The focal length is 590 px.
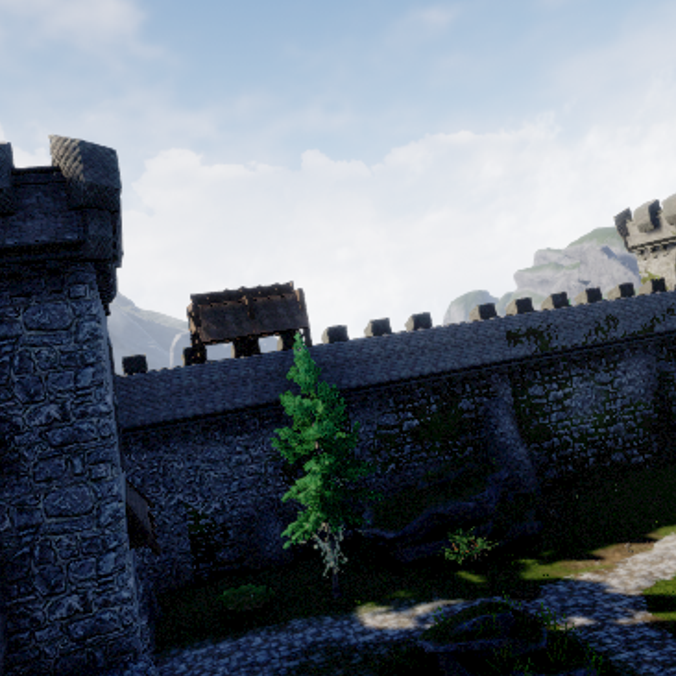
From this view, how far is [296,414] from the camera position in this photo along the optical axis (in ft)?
81.4

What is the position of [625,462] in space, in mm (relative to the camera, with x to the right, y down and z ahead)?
(17767, 7611, 39716)

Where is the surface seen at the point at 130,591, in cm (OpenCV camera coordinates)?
(-568, 681, 1619)

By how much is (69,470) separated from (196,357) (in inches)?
724

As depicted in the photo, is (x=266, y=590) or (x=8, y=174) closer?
(x=8, y=174)

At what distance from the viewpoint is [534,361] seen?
3736 cm

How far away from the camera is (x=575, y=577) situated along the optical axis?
24.7 meters

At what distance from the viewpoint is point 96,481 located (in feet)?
51.9

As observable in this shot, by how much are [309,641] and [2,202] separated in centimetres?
1781

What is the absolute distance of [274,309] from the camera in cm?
3310

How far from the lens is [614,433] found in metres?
39.6

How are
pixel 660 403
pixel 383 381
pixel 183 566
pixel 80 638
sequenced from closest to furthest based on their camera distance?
pixel 80 638, pixel 183 566, pixel 383 381, pixel 660 403

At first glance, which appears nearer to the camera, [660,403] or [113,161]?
[113,161]

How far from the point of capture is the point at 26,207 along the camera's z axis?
1500 cm

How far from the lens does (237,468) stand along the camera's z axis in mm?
31179

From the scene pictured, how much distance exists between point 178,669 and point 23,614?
818 cm

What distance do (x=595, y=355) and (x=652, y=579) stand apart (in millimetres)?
17819

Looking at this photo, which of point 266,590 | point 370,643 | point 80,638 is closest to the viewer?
point 80,638

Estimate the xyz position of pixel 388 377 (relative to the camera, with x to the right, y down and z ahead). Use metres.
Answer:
(2.69, 2.11, 33.87)

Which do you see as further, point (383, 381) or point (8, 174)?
point (383, 381)

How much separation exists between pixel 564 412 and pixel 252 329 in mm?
20259

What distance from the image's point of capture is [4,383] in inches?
594

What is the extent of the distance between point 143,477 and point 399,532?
1271 centimetres
